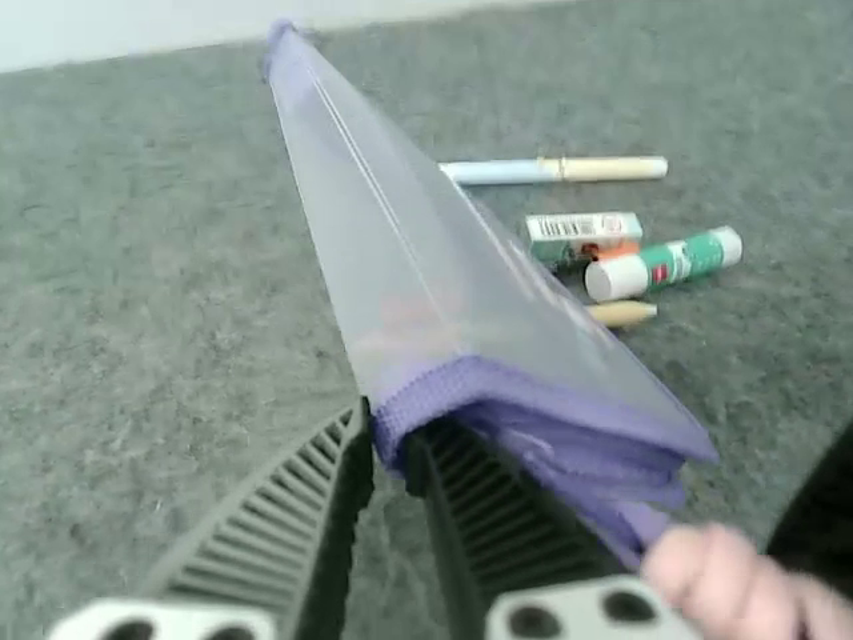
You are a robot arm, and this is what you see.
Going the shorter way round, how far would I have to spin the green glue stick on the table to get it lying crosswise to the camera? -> about 22°
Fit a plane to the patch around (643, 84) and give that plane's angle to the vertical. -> about 90°
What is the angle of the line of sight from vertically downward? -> about 40°
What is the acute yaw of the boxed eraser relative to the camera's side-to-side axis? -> about 10°
